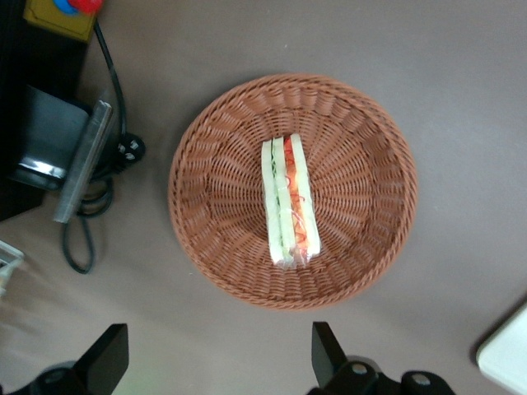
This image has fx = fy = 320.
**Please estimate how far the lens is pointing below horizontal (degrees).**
74°

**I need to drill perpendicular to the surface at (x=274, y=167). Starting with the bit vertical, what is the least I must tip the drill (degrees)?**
48°

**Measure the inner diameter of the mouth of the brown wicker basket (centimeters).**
27.1 cm

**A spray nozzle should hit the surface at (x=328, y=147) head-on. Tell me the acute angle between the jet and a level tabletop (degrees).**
82°

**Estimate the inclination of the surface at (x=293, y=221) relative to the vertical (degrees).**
47°

